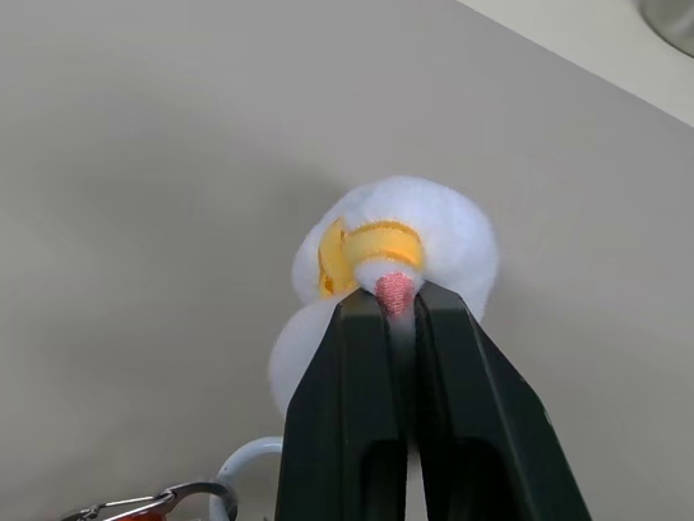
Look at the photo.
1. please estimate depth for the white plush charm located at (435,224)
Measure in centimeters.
The camera is 10.1 centimeters from the white plush charm located at (435,224).
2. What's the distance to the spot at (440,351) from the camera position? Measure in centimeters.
Approximately 7.0 centimeters.
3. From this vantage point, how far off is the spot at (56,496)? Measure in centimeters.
It's 12.7 centimeters away.
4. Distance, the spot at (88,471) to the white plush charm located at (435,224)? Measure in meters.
I'd say 0.110 meters.
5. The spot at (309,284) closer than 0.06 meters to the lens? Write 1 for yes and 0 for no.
0
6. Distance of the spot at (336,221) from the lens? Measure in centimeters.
It's about 10.9 centimeters away.
